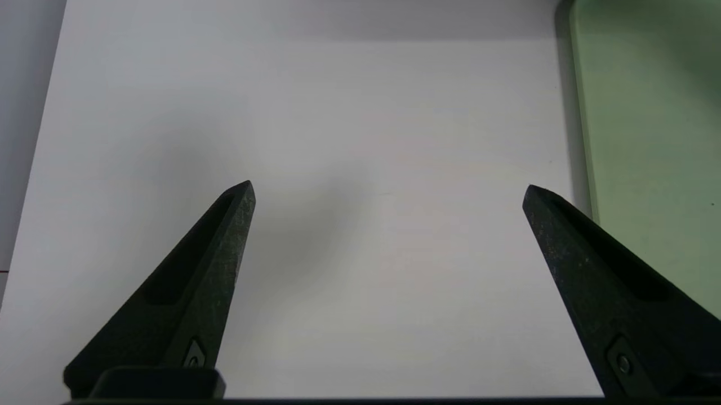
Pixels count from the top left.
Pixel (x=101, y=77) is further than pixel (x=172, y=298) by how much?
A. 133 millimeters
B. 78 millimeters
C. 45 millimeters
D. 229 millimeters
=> D.
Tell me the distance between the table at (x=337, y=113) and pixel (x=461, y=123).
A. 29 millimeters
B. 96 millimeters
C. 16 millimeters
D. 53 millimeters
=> B.
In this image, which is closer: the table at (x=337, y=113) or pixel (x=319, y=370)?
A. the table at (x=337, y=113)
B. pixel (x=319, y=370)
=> B.
